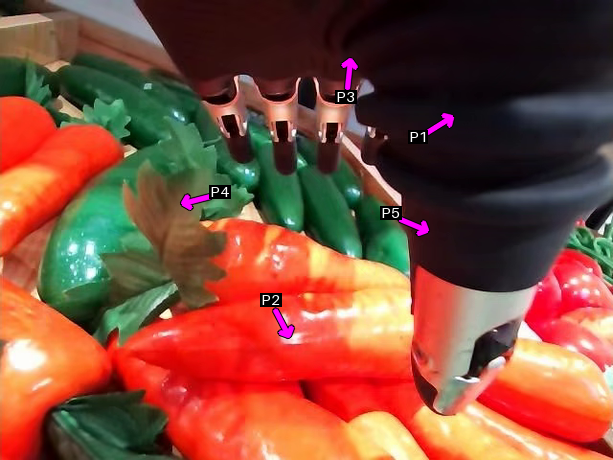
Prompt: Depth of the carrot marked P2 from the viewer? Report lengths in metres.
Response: 0.116

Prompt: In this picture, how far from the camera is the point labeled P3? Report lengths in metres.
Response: 0.062

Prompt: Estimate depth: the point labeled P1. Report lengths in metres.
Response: 0.049

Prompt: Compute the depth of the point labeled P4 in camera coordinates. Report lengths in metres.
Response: 0.121

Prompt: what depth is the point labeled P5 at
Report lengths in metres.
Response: 0.060

